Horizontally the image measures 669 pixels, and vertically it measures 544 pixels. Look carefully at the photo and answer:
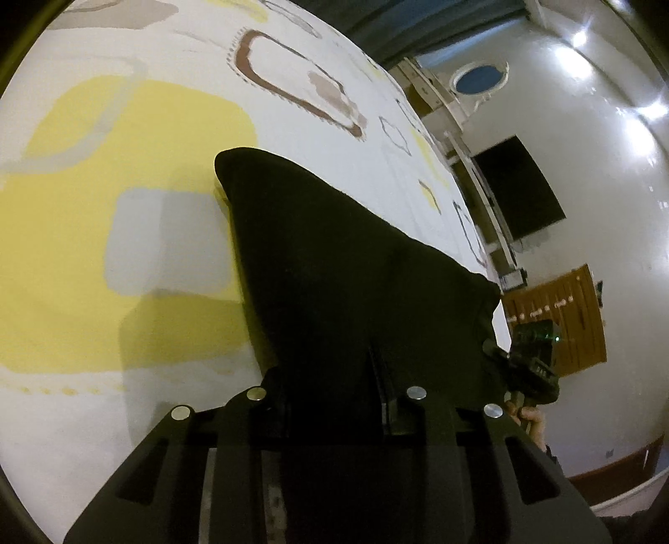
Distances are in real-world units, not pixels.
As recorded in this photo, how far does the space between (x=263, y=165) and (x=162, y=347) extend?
0.106 metres

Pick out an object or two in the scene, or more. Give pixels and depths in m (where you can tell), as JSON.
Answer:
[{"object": "black fabric pants", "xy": [335, 267]}, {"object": "white patterned bedspread", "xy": [126, 250], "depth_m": 0.088}]

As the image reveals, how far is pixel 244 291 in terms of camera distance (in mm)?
129

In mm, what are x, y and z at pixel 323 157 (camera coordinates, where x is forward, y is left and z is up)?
(239, 10, 127)

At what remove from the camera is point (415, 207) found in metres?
0.387

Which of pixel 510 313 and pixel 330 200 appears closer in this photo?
pixel 330 200

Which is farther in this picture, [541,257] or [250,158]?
[541,257]

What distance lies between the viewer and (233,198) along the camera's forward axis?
129mm

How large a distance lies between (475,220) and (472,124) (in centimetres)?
110.7

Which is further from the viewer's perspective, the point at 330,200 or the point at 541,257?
the point at 541,257

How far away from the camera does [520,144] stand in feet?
4.500

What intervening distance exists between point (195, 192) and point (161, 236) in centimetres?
3.6

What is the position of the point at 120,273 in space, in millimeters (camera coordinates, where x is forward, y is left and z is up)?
(83, 94, 3)

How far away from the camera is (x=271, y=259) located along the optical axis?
11.7cm

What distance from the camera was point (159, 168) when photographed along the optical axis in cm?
11.0

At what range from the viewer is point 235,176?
128 millimetres

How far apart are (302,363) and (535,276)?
1.968 metres

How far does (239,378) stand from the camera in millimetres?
109
